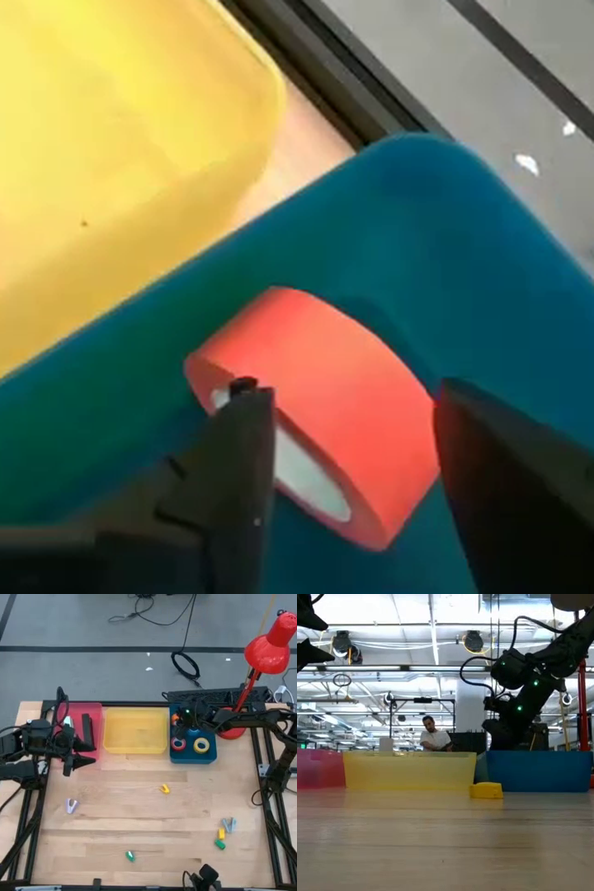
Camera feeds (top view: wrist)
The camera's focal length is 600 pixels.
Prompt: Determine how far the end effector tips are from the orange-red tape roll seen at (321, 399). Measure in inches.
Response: roughly 0.3 in

